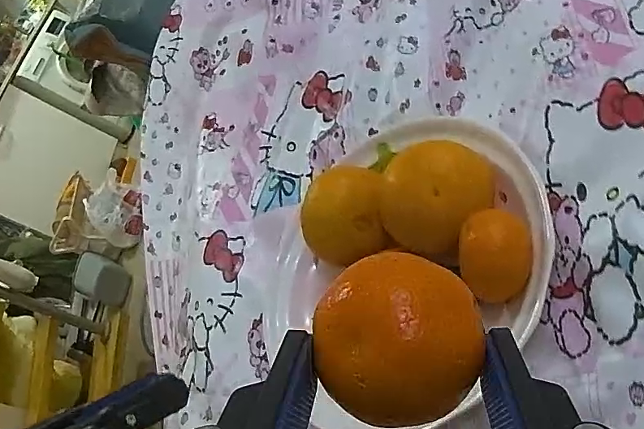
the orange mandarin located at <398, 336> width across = 40 mm
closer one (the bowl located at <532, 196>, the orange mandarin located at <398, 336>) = the orange mandarin
